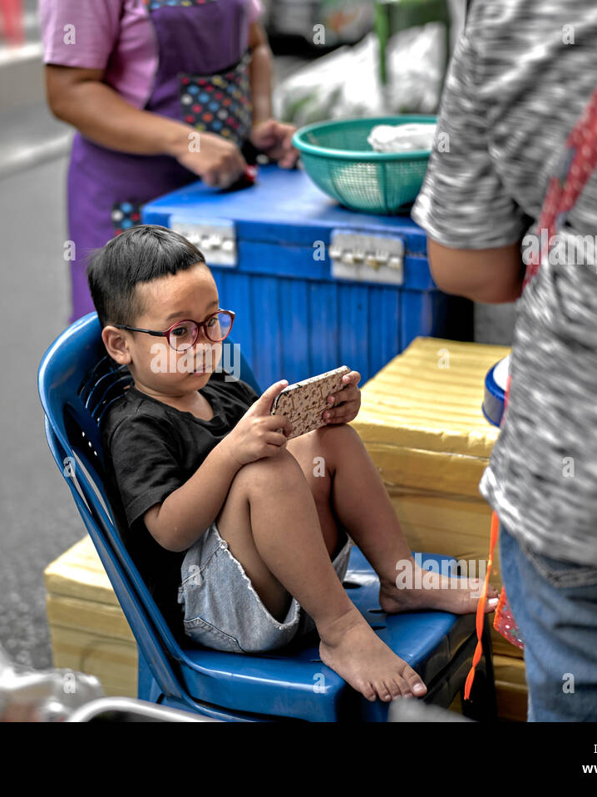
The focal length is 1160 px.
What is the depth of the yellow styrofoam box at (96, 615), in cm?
202.0
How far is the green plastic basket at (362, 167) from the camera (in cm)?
236.1
